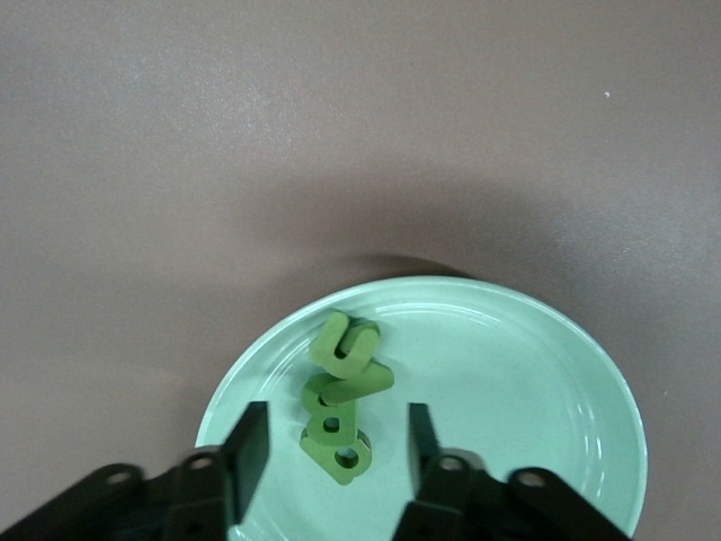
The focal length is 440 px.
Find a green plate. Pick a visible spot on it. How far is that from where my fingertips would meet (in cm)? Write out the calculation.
Where the fingertips would meet: at (336, 440), depth ~ 16.4 cm
Green plate: at (519, 388), depth ~ 20.4 cm
Ahead = object depth - fingertip depth = 20.4 - 16.4 = 4.0 cm
Right of the fingertips ~ 8.4 cm
Down from the fingertips ~ -0.9 cm
Distance = sqrt(ahead**2 + right**2 + down**2) = sqrt(4.0**2 + 8.4**2 + (-0.9)**2) = 9.3 cm
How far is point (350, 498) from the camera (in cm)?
21.9
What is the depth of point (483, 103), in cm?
18.1
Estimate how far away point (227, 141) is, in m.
0.183
